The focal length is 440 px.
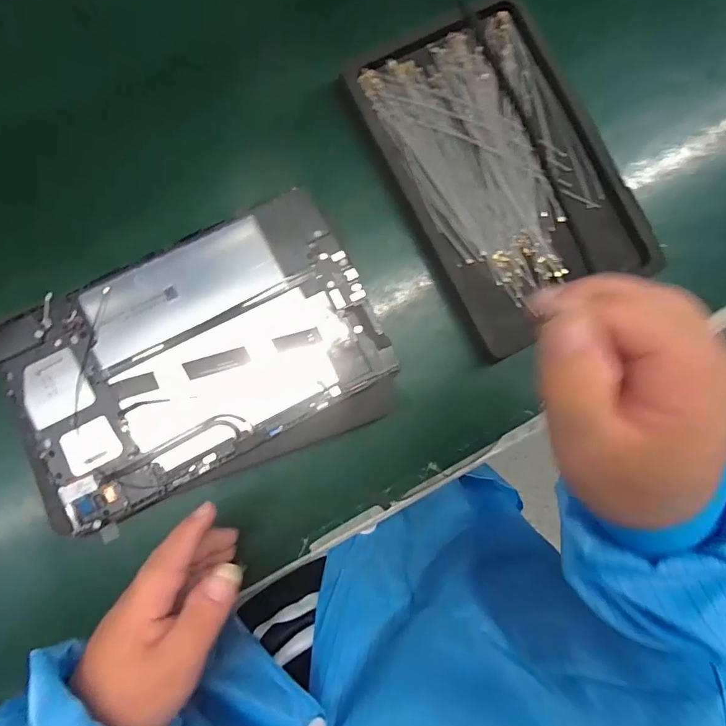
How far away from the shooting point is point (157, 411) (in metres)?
0.304

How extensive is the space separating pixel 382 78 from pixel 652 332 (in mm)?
288

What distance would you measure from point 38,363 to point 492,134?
1.185 feet

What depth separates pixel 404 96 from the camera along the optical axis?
13.19 inches

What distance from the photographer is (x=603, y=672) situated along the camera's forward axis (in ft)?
0.660

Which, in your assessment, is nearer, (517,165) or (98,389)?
(98,389)

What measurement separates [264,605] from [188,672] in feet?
0.335

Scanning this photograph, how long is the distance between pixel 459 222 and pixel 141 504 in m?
0.301

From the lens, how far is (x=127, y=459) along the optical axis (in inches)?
11.58

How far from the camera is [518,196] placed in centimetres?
33.6

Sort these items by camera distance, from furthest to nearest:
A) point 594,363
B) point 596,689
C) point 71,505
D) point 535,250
1. point 535,250
2. point 71,505
3. point 596,689
4. point 594,363

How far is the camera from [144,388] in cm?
30.3

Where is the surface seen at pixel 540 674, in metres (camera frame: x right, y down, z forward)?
(0.081, 0.142, 0.205)

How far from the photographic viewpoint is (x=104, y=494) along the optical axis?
29.3 cm

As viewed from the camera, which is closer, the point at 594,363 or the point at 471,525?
the point at 594,363

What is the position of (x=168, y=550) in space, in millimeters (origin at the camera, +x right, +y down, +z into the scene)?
(-103, 98, 234)

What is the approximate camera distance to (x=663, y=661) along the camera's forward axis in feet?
0.638

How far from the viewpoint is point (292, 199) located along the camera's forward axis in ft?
1.009

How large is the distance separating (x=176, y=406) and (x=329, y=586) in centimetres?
16.0

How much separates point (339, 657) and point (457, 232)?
0.948ft

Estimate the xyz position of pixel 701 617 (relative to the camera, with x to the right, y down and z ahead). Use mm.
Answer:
(128, 96, 169)

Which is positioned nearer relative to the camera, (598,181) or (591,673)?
(591,673)

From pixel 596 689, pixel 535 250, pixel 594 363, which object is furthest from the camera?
pixel 535 250
